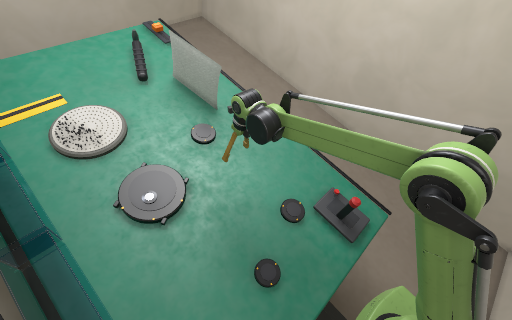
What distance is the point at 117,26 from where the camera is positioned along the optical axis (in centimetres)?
268.9

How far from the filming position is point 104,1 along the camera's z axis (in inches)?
96.53

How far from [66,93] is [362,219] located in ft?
5.05

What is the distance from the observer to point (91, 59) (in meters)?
1.46

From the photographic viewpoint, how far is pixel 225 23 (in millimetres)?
3118

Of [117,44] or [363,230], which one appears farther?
[117,44]

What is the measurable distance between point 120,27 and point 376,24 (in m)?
2.47

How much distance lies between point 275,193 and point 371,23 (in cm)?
165.5

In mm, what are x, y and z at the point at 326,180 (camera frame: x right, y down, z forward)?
(348, 101, 1284)

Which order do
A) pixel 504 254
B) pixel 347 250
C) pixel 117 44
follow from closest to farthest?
pixel 347 250 → pixel 117 44 → pixel 504 254

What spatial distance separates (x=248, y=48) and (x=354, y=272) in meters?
2.56

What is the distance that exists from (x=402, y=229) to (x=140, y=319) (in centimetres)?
198.1

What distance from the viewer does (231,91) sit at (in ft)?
5.01

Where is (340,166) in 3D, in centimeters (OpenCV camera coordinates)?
(75.8, 5.8, 233.4)

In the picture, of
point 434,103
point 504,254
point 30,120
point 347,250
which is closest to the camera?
point 347,250

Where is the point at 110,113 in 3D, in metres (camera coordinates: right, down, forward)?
(-0.689, -0.220, 1.233)

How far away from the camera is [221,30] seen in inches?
127.14

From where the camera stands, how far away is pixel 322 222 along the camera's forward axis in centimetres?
114.7

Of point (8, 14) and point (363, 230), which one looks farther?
point (8, 14)

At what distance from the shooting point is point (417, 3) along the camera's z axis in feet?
5.71

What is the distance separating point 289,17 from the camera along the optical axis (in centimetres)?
247.0

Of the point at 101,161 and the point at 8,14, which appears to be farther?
the point at 8,14

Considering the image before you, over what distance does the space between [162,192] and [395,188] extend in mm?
2051
